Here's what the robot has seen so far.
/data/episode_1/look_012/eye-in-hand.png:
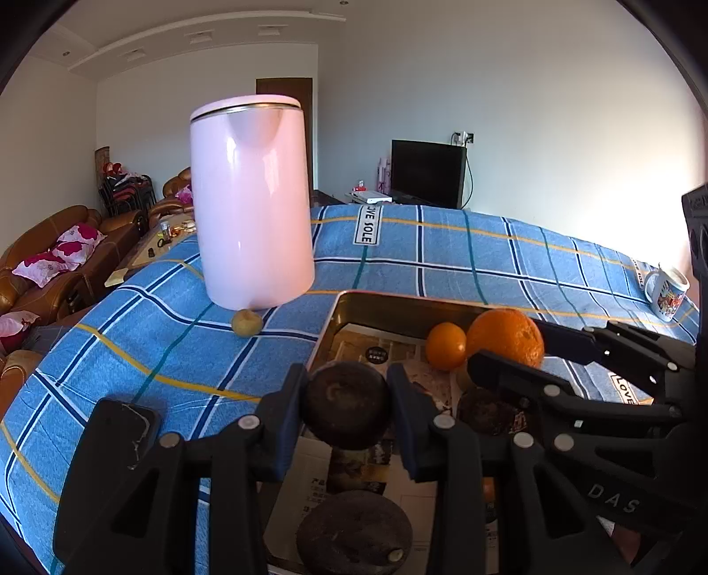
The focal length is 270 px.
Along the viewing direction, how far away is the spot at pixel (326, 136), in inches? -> Close to 135in.
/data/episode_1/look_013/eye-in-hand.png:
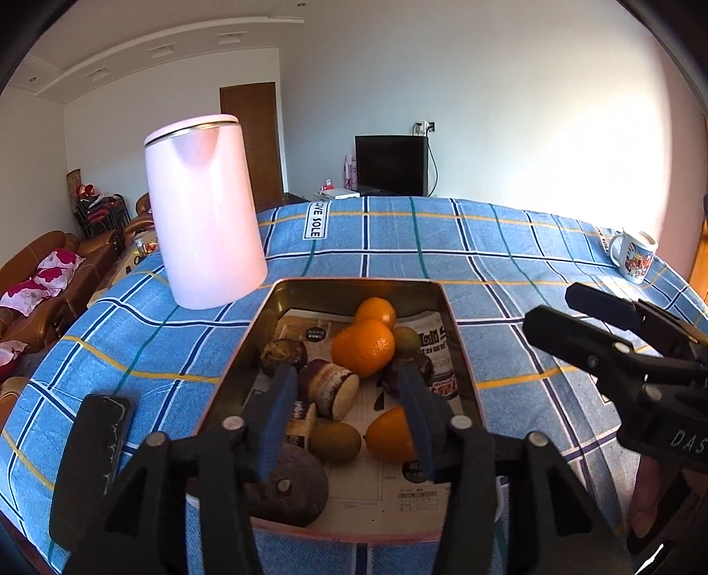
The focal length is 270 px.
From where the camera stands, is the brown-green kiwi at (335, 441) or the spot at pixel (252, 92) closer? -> That would be the brown-green kiwi at (335, 441).
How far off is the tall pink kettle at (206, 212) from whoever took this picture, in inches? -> I'd say 10in.
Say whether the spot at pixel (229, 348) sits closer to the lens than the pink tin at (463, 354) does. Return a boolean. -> false
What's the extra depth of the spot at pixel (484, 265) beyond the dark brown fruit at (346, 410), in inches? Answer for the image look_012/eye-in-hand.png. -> 10in more distance.
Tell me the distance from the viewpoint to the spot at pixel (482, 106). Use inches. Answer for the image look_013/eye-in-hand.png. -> It's 42in away.
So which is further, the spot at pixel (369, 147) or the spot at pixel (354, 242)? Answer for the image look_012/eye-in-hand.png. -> Probably the spot at pixel (369, 147).
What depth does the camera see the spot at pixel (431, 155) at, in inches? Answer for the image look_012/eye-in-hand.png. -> It's about 61in away.
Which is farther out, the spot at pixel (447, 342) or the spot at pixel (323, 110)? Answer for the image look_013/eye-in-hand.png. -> That's the spot at pixel (323, 110).
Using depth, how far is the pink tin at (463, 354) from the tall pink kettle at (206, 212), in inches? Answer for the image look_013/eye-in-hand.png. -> Roughly 11in in a straight line.
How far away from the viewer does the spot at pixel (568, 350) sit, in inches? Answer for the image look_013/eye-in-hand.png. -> Approximately 3in.
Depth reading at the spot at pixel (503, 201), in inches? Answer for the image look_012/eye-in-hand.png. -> Somewhere near 52in.
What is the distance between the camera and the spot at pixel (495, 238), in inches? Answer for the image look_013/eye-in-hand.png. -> The spot at pixel (495, 238) sits about 15in away.
